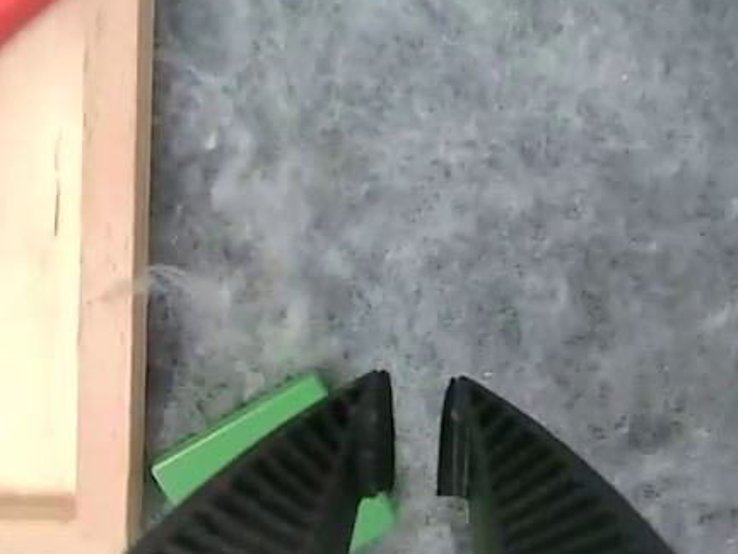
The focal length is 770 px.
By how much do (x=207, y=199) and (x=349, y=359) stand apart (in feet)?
0.139

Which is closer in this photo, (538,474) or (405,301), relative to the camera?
(538,474)

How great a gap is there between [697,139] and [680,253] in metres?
0.024

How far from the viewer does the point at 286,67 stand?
0.503 feet

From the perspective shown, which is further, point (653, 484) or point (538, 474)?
point (653, 484)

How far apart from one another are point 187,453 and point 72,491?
2.6cm

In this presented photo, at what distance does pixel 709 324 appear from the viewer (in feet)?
0.521

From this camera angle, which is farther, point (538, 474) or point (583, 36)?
point (583, 36)

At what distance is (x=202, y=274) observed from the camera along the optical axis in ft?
0.515

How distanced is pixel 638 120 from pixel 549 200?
2.5 cm

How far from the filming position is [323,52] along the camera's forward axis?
15.3 centimetres

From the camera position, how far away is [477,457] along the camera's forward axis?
4.36 inches

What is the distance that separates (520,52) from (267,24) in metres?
0.050

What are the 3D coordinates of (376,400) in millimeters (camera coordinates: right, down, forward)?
(1, 19, 121)

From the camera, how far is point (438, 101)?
0.154 m

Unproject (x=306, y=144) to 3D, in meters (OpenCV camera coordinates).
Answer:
(-0.012, -0.026, 0.154)

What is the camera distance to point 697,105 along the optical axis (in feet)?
0.509

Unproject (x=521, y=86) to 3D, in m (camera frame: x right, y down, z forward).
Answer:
(0.031, -0.039, 0.154)

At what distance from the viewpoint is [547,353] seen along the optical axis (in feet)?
0.522

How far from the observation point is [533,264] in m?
0.157
